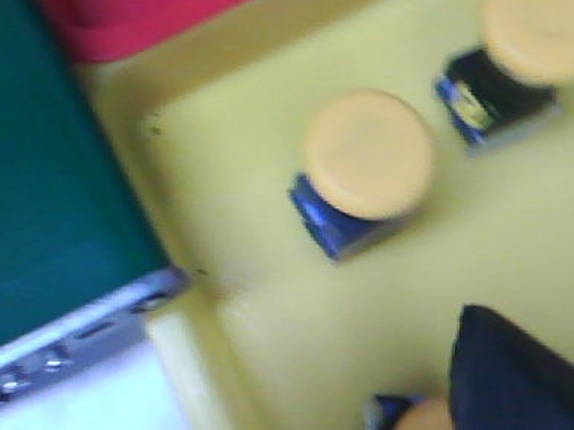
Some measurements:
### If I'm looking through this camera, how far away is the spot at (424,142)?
approximately 21.7 cm

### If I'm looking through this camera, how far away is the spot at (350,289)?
approximately 28.3 cm

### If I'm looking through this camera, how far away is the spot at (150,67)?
approximately 27.9 cm

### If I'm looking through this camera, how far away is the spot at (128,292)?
approximately 21.3 cm

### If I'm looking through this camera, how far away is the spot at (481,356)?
approximately 11.0 cm

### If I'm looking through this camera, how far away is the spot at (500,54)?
approximately 22.8 cm

